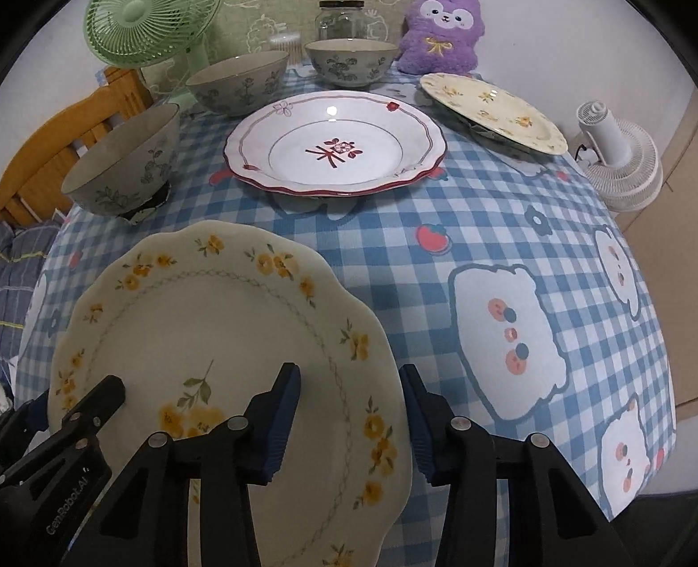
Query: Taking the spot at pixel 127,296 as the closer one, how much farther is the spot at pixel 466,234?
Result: The spot at pixel 466,234 is 5.3 cm farther back.
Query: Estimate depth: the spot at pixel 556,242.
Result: The camera is 18.3 cm from the spot at pixel 556,242.
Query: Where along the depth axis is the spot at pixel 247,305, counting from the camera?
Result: I'd estimate 13.6 cm.
